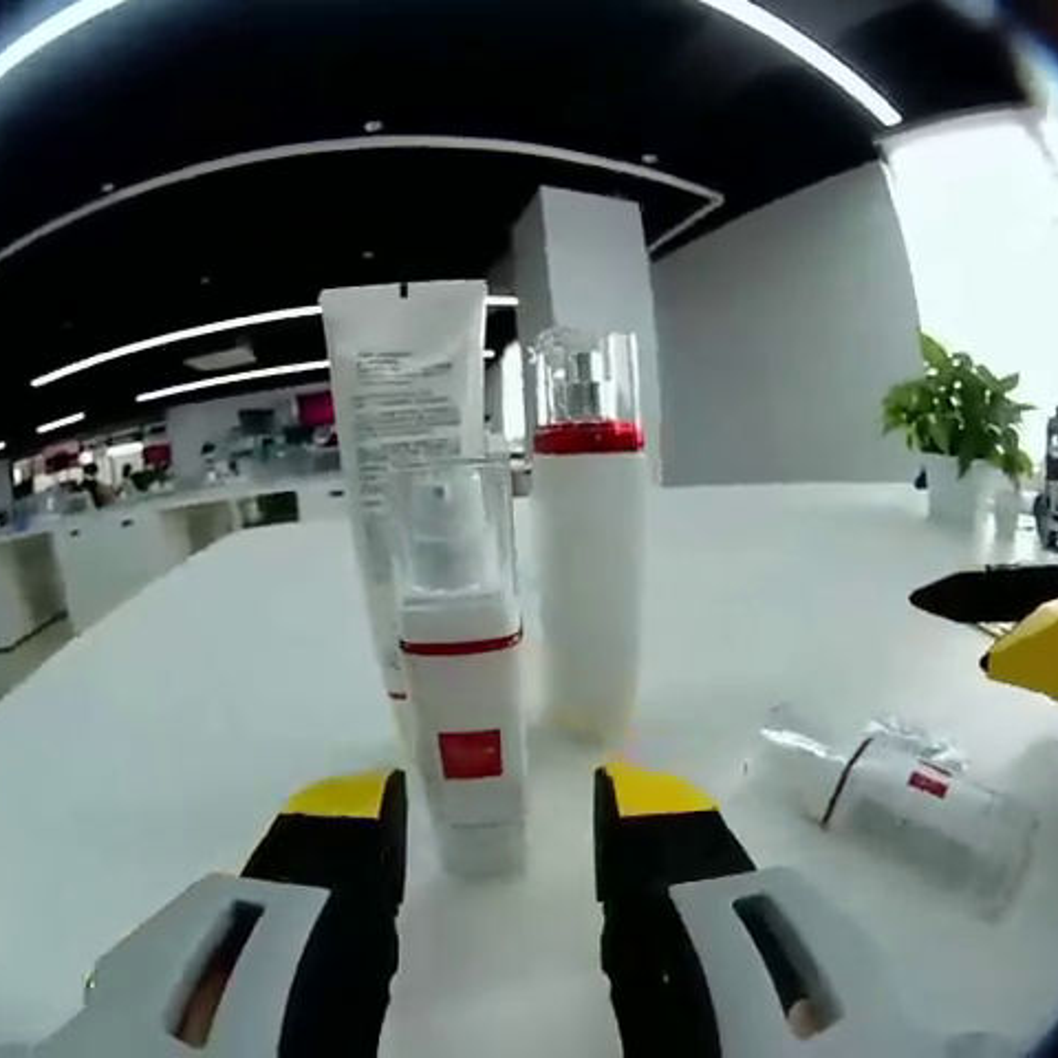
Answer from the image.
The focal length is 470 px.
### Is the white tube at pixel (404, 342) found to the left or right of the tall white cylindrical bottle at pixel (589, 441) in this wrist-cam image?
Left.

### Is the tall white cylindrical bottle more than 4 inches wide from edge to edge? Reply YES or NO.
NO.

